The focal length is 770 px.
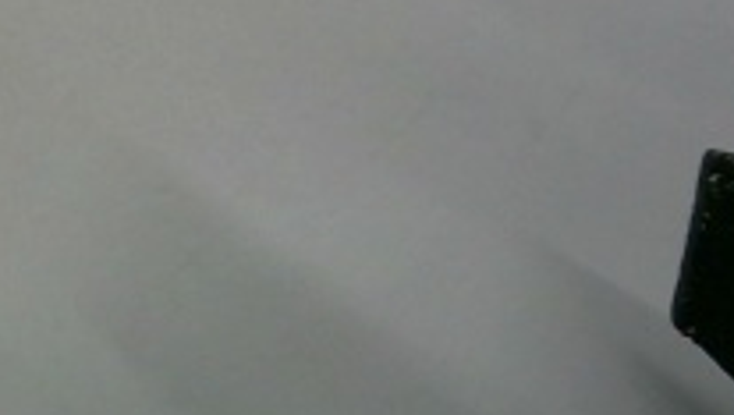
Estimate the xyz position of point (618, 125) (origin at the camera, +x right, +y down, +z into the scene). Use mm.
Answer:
(40, -14, 133)

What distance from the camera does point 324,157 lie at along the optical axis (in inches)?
5.21

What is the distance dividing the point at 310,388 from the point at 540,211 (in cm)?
4.5

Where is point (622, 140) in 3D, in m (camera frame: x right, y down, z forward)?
(0.040, -0.011, 0.132)

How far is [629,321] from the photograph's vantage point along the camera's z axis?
0.388 feet

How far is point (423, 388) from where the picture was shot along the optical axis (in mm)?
114

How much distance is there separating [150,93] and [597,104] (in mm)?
78

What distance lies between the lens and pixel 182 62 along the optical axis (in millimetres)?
143

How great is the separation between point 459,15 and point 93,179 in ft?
0.241

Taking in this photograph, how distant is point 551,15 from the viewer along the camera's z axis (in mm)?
145

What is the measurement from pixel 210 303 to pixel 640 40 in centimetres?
8.6

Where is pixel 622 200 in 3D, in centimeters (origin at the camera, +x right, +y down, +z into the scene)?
(3.8, -0.2, 12.7)

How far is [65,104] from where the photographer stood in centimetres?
13.9

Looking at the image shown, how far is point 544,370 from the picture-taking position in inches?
4.53

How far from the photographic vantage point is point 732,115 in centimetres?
13.3

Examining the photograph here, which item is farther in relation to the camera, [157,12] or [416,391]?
[157,12]

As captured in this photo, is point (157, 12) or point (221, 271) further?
point (157, 12)

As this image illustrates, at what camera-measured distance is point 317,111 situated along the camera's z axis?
137 mm

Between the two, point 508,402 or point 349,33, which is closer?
point 508,402

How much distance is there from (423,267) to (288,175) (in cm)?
2.7

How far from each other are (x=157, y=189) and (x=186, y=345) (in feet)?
0.093
